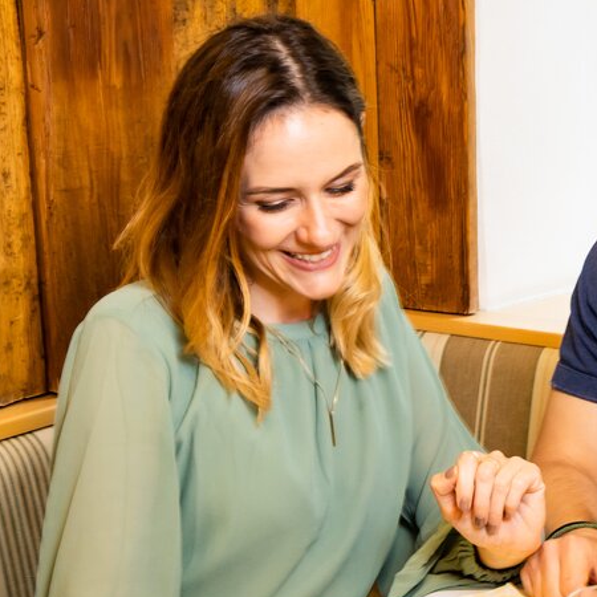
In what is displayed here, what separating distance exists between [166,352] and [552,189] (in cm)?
126

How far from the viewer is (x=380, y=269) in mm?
1780

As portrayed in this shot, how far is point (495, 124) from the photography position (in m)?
2.49

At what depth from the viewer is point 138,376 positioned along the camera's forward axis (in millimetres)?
1540

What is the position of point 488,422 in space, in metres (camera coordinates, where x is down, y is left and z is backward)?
(0.19, -0.30, -2.20)

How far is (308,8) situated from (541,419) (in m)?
0.80

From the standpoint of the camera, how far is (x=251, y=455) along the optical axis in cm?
160

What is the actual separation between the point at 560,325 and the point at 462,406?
23 cm

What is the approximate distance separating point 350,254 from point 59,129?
20.3 inches

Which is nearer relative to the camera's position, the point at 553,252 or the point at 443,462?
the point at 443,462

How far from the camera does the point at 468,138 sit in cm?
243

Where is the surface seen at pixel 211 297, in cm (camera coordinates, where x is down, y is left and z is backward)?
(0, 10, -161)

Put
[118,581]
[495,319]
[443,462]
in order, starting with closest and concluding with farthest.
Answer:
[118,581] < [443,462] < [495,319]

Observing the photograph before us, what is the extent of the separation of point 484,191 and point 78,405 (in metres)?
1.16

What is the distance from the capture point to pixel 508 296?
2569mm

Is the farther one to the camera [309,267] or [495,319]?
[495,319]

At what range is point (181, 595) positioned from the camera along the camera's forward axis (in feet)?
5.21

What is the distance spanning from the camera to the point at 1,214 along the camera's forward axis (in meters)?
1.95

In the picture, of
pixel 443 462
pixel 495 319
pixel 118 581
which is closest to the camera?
pixel 118 581

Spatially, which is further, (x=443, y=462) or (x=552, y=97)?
(x=552, y=97)

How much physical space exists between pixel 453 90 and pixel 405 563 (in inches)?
37.7

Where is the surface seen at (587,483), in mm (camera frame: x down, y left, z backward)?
(231, -361, -1753)

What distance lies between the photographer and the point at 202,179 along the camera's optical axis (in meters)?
1.62
